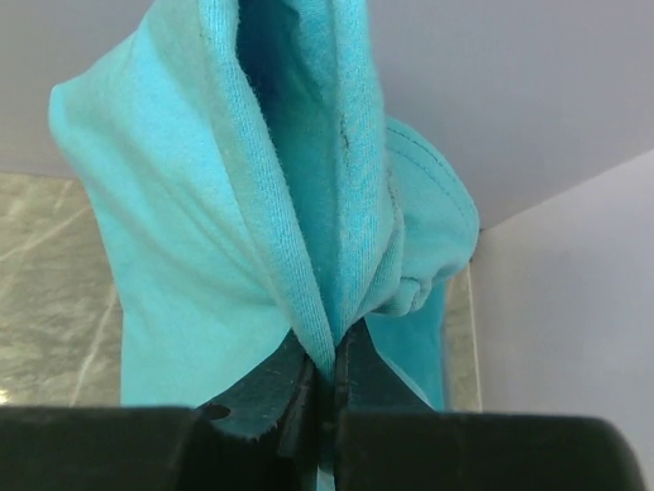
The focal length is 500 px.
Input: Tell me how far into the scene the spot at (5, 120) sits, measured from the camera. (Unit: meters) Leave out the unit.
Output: 0.343
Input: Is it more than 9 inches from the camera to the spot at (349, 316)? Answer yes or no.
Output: No
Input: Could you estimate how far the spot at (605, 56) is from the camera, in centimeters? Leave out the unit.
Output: 27.6
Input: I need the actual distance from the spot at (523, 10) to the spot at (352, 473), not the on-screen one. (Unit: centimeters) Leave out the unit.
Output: 26.8
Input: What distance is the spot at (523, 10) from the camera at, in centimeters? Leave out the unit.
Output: 24.4
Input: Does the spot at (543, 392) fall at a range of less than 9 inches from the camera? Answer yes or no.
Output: No
